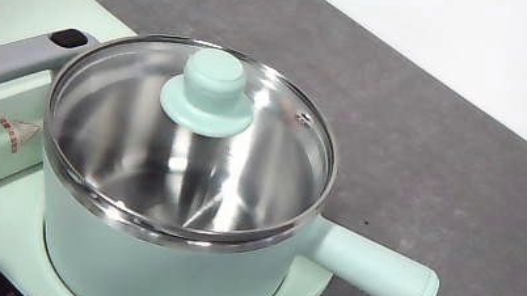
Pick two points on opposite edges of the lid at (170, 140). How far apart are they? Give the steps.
Actual size ≈ 15.5 cm
Edges: (46, 115), (334, 173)
Size in pixels = √((334 - 46)² + (173 - 115)²) = 294 px
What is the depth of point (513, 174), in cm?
66.5
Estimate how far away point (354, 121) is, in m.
0.633
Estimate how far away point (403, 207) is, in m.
0.567
